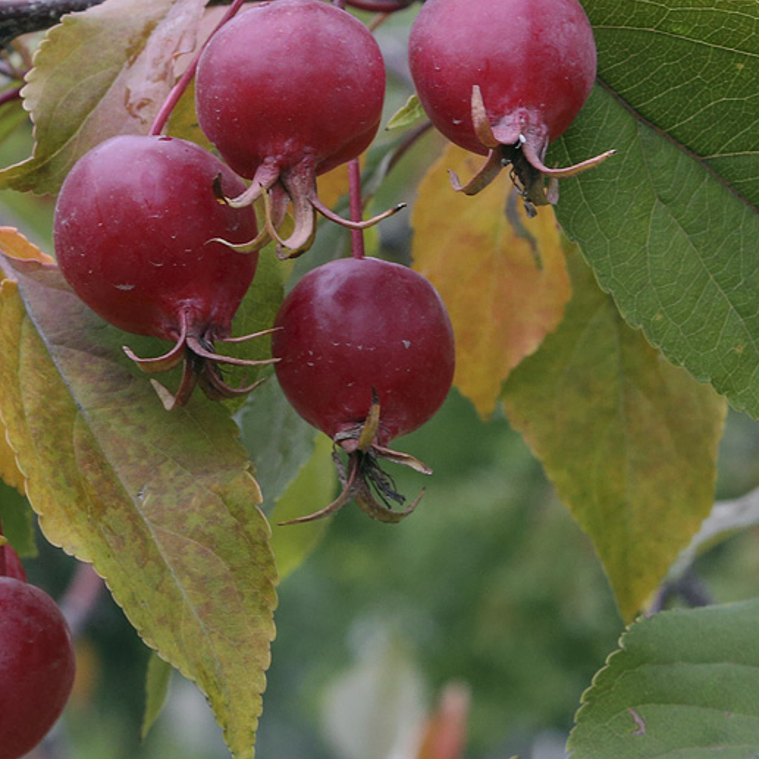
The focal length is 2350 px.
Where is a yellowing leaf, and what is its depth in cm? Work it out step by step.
Location: (140, 495)
Edges: (13, 281), (251, 753)
Span in the image = √((251 - 13)² + (753 - 281)²) = 529 px
True span ≈ 4.1 cm
Distance = focal length · true span / span in the image = 2350 · 4.1 / 529 = 18.2 cm
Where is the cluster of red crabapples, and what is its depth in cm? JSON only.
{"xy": [263, 188], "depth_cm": 17.5}
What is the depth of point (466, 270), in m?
0.23
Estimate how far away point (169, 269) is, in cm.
17.6
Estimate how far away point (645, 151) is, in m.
0.19
